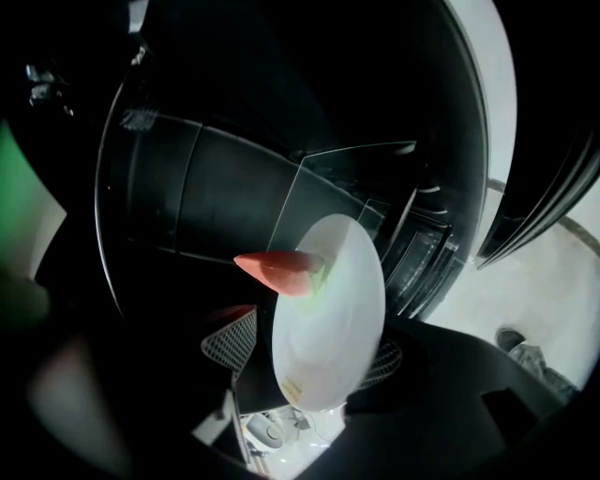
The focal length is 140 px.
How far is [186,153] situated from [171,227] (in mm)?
145

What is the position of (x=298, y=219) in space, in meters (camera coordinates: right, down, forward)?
(-0.004, -0.044, 0.325)

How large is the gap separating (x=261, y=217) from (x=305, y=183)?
0.395ft

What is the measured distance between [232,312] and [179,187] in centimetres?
26.4

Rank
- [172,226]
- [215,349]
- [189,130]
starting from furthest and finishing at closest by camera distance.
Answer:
[172,226] > [189,130] > [215,349]

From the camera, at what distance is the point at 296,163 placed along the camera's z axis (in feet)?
0.886

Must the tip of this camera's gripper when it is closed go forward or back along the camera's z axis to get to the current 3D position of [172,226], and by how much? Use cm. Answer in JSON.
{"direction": "forward", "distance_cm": 12.0}

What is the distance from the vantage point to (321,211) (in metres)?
0.335

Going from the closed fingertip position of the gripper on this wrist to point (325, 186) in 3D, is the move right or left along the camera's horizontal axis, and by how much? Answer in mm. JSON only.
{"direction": "right", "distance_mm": 66}

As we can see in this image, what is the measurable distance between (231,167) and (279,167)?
9.3 centimetres

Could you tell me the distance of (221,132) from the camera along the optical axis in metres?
0.196

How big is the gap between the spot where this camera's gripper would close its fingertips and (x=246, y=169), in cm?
24.7

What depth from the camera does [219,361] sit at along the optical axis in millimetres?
53

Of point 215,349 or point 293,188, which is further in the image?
point 293,188

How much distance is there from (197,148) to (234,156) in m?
0.070

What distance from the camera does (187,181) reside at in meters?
0.209

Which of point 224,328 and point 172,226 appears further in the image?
point 172,226

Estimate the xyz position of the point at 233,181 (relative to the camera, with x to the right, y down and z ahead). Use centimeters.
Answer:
(-12.5, -10.8, 24.3)

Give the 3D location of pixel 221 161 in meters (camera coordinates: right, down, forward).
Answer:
(-0.142, -0.139, 0.219)

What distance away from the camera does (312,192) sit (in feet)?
1.011

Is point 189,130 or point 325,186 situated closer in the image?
point 189,130

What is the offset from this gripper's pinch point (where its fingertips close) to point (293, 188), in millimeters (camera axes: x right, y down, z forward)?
(-6, -159, 185)

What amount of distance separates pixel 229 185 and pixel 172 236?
0.160 metres

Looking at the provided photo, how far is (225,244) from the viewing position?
0.286 meters

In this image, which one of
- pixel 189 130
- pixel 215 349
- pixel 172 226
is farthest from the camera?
pixel 172 226

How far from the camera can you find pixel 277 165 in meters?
0.261

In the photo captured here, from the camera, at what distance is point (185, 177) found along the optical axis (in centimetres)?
20.4
